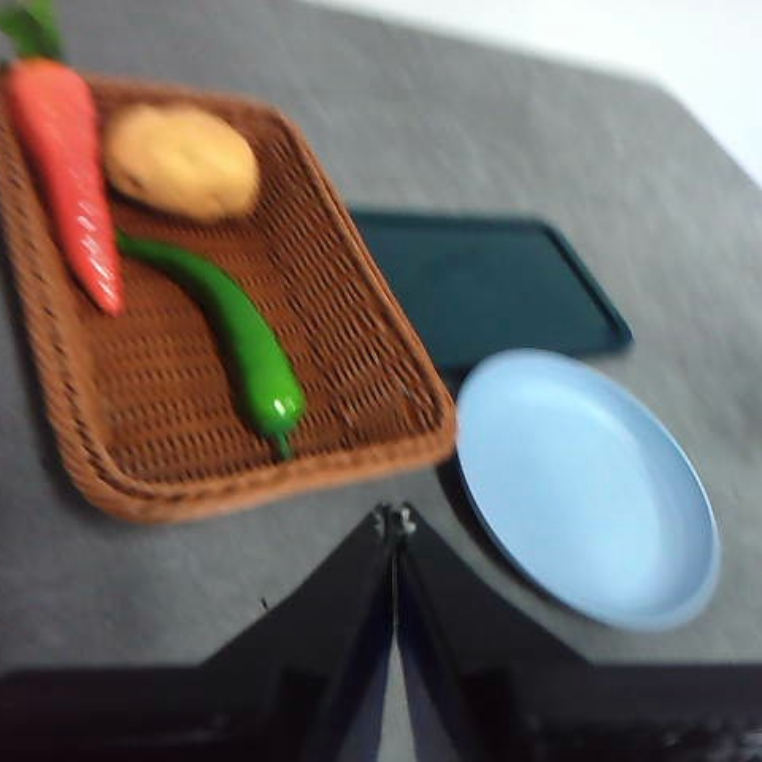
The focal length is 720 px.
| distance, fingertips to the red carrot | 33.7 cm |
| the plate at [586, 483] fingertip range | 39.1 cm |
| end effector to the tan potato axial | 32.7 cm |
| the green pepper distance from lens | 39.1 cm |
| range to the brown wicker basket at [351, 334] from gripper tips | 31.4 cm |
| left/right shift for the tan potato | 12.3 cm left |
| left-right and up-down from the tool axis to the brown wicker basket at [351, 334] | 2.7 cm left, 5.3 cm down |
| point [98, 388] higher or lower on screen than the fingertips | higher |
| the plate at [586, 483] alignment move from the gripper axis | 12.9 cm right, 16.5 cm down |
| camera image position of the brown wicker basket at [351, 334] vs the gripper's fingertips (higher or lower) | higher |
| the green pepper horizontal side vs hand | left |
